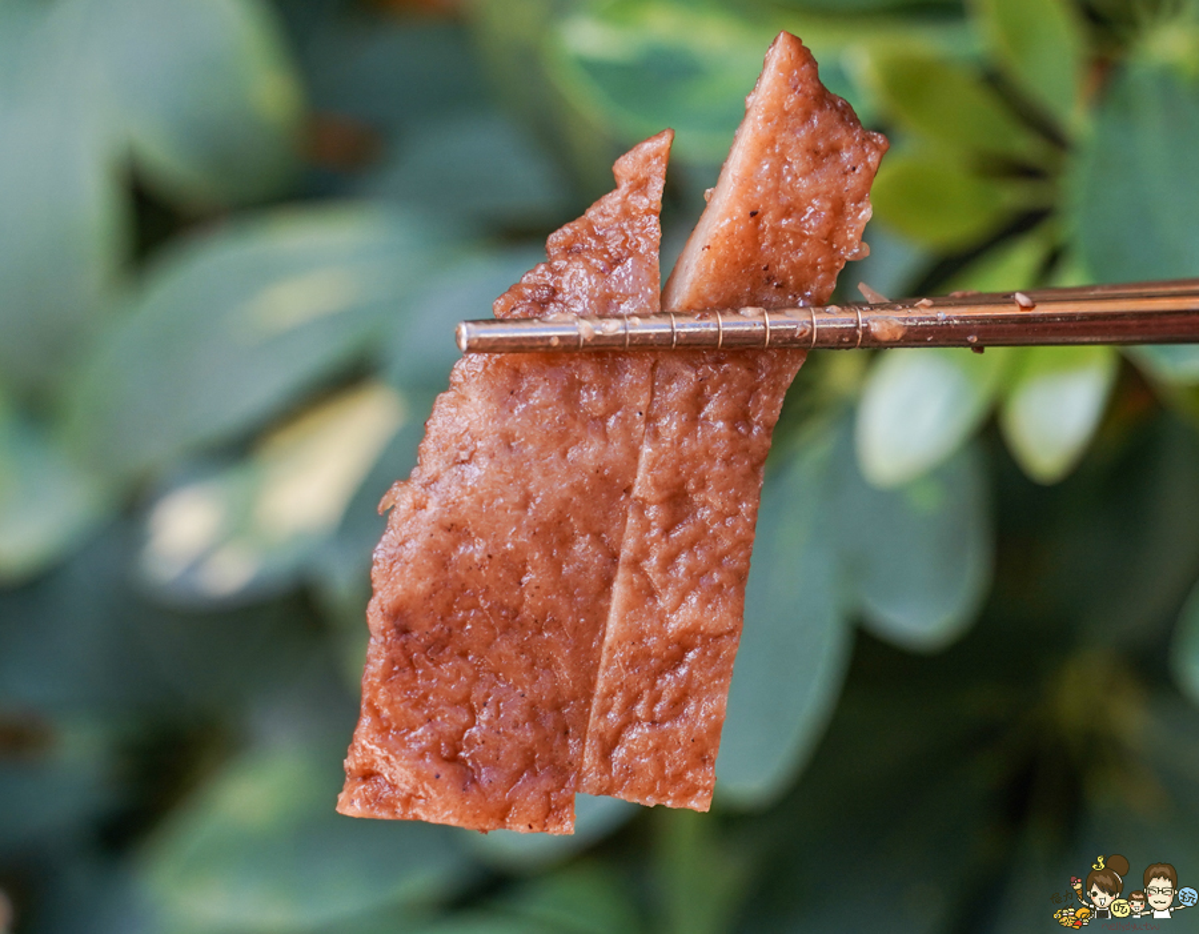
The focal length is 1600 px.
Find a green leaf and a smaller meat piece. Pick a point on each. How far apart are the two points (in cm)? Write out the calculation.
Green leaf: pixel (243, 331), depth ≈ 32.3 cm
Smaller meat piece: pixel (721, 432), depth ≈ 18.6 cm
Offset in the image plane ≈ 8.9 cm
Depth offset = 32.3 - 18.6 = 13.7 cm
Total distance = √(offset in the image plane² + depth offset²) = √(8.9² + 13.7²) = 16.3 cm
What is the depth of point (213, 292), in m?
0.323
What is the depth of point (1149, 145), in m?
0.222
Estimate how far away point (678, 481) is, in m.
0.186
